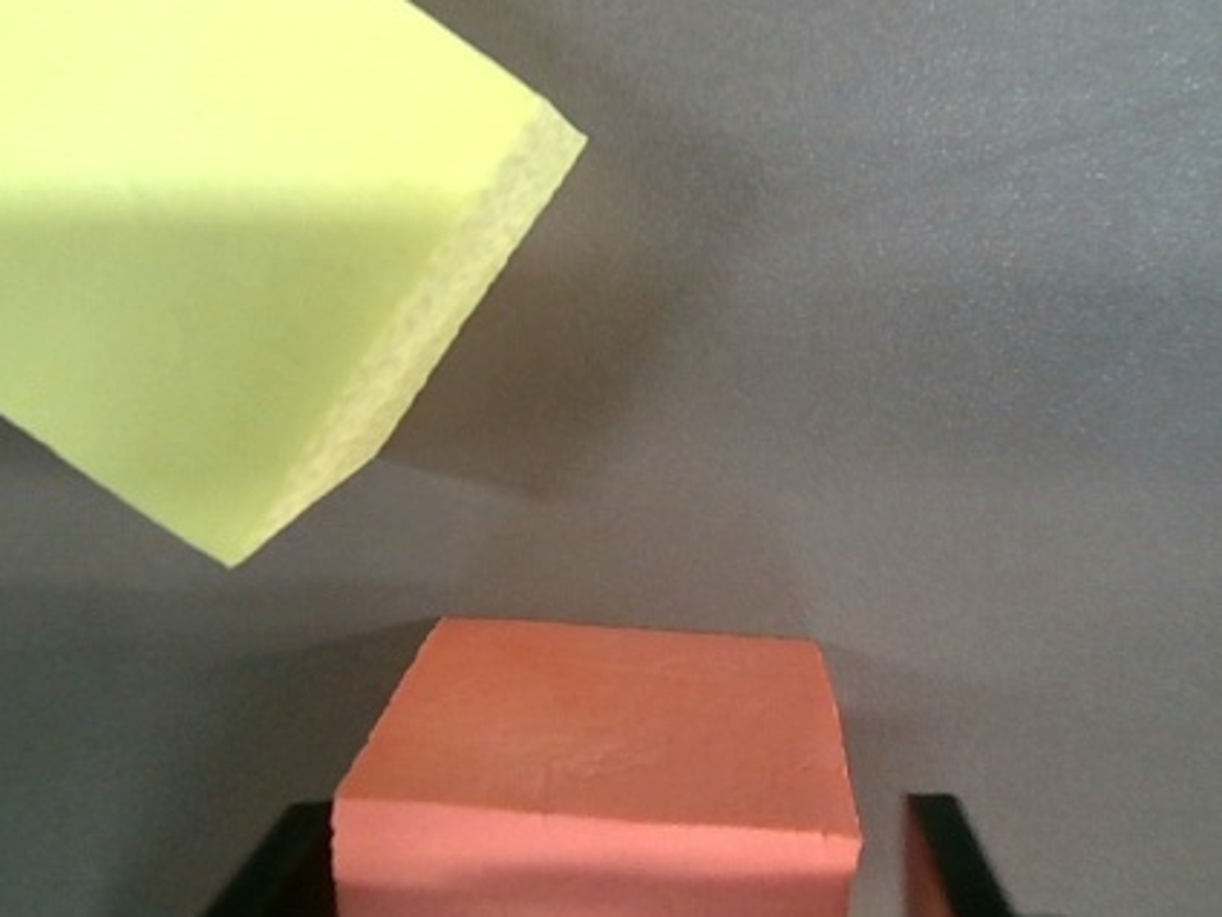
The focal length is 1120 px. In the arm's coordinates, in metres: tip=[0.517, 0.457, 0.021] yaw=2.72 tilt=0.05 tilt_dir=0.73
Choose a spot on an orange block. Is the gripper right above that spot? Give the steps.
Orange block: at (589, 880)
Going straight down, the gripper lands at: (625, 831)
Error right in the picture ≈ -0.001 m
Error up in the picture ≈ 0.016 m, after correcting for the viewing angle (in raw pixels, the point is below the landing spot)
Picture right, in the arm's axes = (cos(yaw), sin(yaw)) = (cos(2.72), sin(2.72)) = (-0.912, 0.409)
Picture up, in the arm's axes = (-sin(yaw), cos(yaw)) = (-0.409, -0.912)
Move = error right * picture right + error up * picture up = -0.001 * (-0.912, 0.409) + 0.016 * (-0.409, -0.912) = (-0.006, -0.015) m
Goal = tip + move = (0.517, 0.457) + (-0.006, -0.015) = (0.511, 0.442) m
Length of the move = sqrt((-0.006)^2 + (-0.015)^2) = 0.016 m
Lined up (within 0.02 m)? 0.016 < 0.02, so yes
